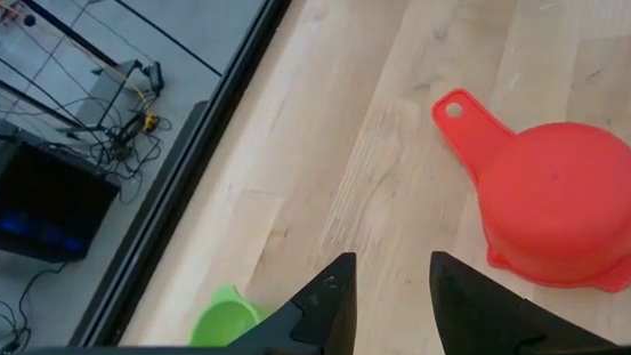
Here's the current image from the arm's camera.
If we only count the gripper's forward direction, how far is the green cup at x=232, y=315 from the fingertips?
9.9 centimeters or so.

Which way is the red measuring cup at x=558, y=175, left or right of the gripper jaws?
That's right.

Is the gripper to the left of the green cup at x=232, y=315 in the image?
No

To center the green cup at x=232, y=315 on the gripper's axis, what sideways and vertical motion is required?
It's 9.1 centimeters to the left and 8.8 centimeters down in the gripper's frame.

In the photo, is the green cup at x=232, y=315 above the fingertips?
No.

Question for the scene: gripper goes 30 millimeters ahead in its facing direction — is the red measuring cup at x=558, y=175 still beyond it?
Yes

